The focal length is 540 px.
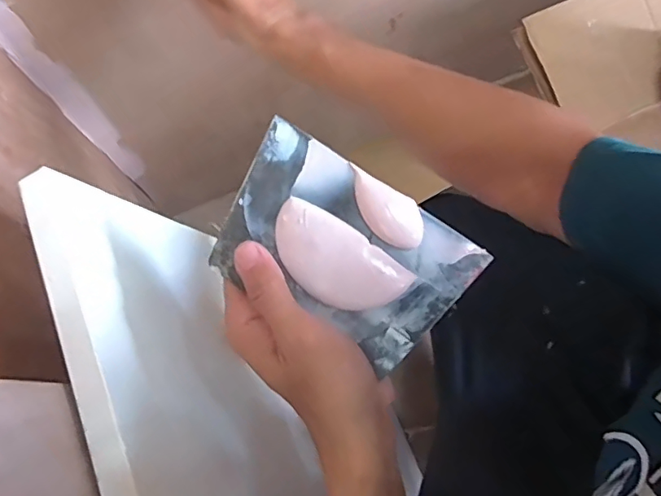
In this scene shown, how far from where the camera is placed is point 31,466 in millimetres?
224

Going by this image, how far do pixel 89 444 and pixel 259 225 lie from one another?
0.465 ft

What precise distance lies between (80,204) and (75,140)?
33.7 centimetres

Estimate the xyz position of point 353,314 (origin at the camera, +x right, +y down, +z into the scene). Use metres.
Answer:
(0.013, 0.038, 0.302)

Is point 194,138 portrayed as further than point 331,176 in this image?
Yes

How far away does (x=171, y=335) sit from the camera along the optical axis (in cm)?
35.1

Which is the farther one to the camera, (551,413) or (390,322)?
(551,413)

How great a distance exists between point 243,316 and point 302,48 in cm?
22.4

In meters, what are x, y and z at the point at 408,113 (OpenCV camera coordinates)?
(0.060, -0.104, 0.416)

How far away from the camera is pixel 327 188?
29.8cm

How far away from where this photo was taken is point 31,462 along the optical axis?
0.225 meters

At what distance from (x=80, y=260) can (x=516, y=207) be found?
0.294 meters

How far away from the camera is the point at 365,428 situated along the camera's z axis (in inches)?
10.99

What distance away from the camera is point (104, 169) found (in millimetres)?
680

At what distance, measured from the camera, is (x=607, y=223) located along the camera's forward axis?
0.327m

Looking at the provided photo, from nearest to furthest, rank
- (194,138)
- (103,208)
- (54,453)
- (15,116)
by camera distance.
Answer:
1. (54,453)
2. (103,208)
3. (15,116)
4. (194,138)

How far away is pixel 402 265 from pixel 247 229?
0.089 metres

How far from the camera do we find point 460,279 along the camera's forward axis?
29.8 centimetres

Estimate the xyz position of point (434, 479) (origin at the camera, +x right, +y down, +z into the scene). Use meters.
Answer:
(0.098, 0.218, 0.504)

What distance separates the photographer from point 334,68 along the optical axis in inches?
16.34

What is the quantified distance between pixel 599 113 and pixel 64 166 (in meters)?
0.554

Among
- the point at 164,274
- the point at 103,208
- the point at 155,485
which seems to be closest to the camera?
the point at 155,485

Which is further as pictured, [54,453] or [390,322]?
[390,322]
